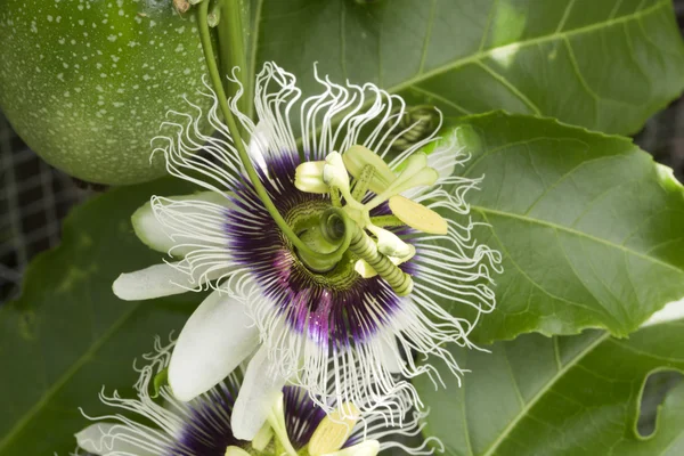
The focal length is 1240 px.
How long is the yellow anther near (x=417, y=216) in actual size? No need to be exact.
11 millimetres
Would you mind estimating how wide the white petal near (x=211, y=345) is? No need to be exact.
11 millimetres
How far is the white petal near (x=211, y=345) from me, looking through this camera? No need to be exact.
212 millimetres
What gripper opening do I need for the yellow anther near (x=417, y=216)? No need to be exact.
4 millimetres
